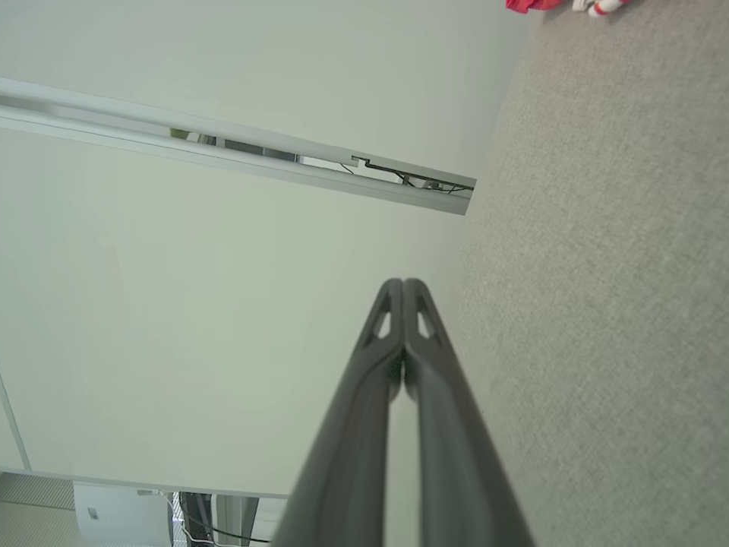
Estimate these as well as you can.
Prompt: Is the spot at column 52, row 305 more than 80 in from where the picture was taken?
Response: no

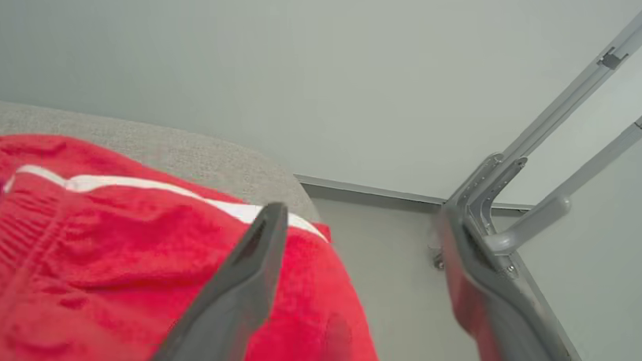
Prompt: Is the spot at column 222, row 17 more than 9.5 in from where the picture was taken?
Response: yes

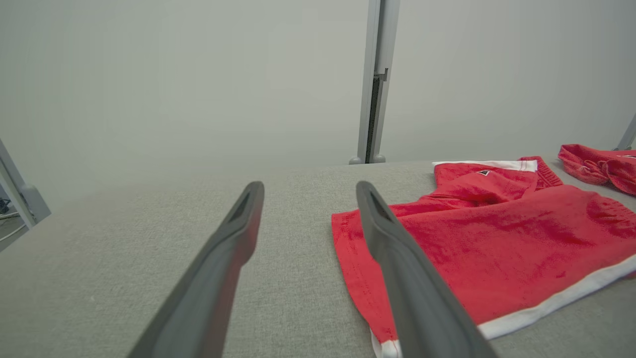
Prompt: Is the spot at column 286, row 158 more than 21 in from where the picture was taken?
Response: yes

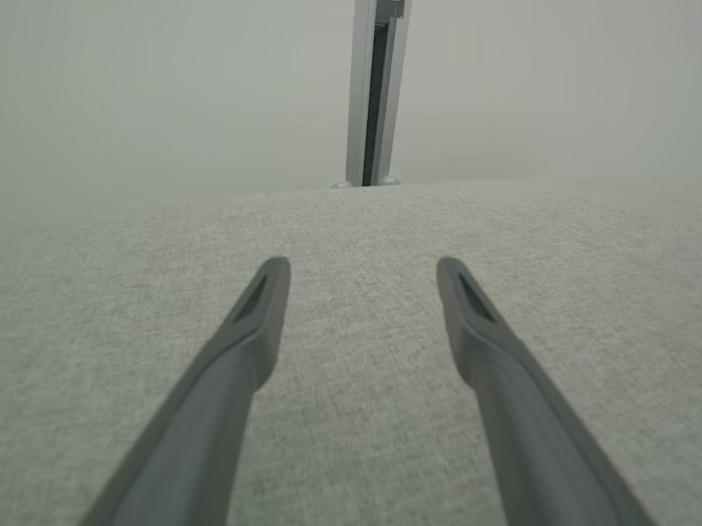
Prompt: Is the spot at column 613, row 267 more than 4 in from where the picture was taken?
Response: yes

